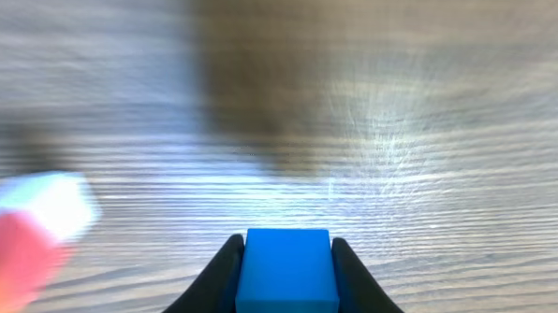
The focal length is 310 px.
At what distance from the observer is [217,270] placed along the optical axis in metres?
0.073

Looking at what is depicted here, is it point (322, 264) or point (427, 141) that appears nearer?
point (322, 264)

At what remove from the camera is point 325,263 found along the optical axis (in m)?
0.082

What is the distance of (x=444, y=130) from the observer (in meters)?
0.138

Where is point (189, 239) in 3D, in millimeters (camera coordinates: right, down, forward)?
(-48, 45, 166)

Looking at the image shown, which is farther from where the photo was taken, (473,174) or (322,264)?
(473,174)

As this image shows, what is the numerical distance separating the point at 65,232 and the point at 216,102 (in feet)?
0.286

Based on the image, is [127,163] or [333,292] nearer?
[333,292]

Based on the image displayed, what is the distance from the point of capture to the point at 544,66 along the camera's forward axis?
12.6cm

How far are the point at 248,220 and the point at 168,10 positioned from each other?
102 millimetres

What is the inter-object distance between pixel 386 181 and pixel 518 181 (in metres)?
0.066

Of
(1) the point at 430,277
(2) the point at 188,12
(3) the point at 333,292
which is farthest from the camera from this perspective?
(1) the point at 430,277

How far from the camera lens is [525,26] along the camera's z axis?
120mm

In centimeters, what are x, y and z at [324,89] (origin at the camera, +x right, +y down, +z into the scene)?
(1.9, -2.9, 13.1)

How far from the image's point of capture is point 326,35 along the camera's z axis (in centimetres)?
12.1

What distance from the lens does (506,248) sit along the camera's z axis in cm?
16.7

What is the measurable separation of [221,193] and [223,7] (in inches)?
3.32

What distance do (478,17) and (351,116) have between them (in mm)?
62

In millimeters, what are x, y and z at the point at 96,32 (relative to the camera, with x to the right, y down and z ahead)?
(-72, -49, 122)

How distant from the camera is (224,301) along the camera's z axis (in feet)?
0.213

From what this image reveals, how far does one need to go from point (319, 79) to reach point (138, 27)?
2.96 inches

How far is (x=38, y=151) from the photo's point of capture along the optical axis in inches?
5.70

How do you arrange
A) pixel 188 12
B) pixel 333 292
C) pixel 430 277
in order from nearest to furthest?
pixel 333 292 < pixel 188 12 < pixel 430 277
